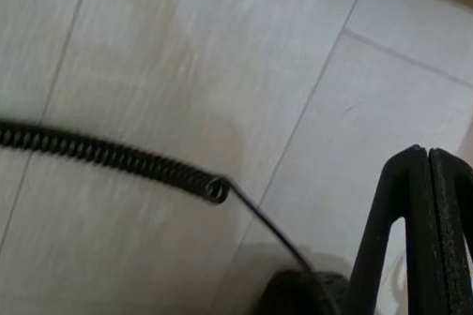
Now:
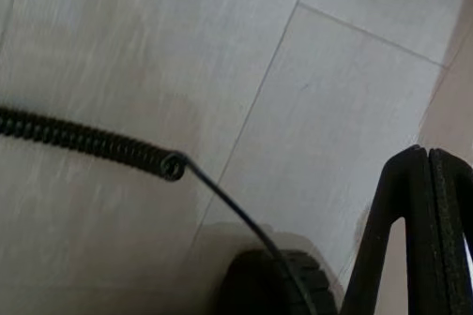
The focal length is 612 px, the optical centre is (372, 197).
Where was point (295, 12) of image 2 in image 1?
[339, 39]
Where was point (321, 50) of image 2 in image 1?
[364, 75]
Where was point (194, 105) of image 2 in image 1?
[239, 128]
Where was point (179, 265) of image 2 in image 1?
[219, 284]
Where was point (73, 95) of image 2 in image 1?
[124, 117]
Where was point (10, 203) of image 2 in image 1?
[61, 220]
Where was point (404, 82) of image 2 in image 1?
[445, 108]
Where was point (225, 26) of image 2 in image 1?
[271, 52]
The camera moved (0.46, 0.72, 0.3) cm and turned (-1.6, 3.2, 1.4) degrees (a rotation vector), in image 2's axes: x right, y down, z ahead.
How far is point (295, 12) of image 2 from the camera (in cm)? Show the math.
In image 1: (339, 39)
Lens distortion: small
Corrected for the turn = (339, 39) rotated by (1.6, -3.2, -1.4) degrees = (300, 21)
Shift in y = 21 - 12 = 9 px, too small to triangulate
Estimated depth ~ 51.5 cm
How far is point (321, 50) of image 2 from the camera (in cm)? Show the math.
In image 1: (364, 75)
Lens distortion: small
Corrected for the turn = (364, 75) rotated by (1.6, -3.2, -1.4) degrees = (326, 57)
Shift in y = 57 - 50 = 7 px, too small to triangulate
Estimated depth ~ 54.7 cm
